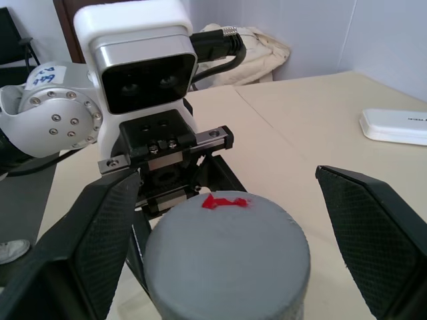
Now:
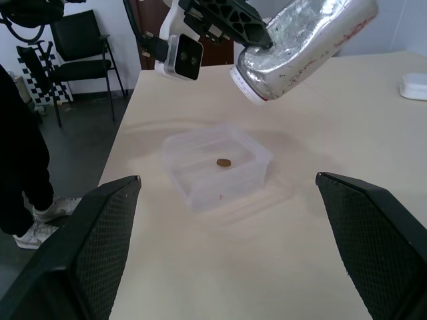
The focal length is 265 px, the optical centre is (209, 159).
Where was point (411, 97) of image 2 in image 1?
[375, 138]
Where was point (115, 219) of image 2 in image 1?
on the gripper
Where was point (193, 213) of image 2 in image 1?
out of view
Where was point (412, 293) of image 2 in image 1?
on the gripper
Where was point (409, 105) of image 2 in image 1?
[376, 148]
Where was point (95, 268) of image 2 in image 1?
on the gripper
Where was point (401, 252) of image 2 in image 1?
on the gripper
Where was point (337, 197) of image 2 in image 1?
on the gripper
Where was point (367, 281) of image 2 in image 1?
on the gripper
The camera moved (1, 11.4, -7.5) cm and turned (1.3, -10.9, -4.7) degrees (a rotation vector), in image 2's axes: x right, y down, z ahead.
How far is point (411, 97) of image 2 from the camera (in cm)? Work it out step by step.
In image 1: (375, 138)
Lens distortion: small
With the camera's turn undone = (375, 138) rotated by (-1.3, 10.9, 4.7) degrees = (457, 159)
Disparity in y = 159 - 97 = 62 px
Pixels from centre = 159 - 159 = 0 px
Depth = (focal length * move down - pixels from centre * move ahead) / disparity = (265 * 11.4 - 0 * (-7.5)) / 62 = (3021 - 0) / 62 = 3021 / 62 = 48.7 cm
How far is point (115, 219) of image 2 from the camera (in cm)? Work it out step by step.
In image 1: it moves with the camera, so can't triangulate
Depth: about 7.5 cm
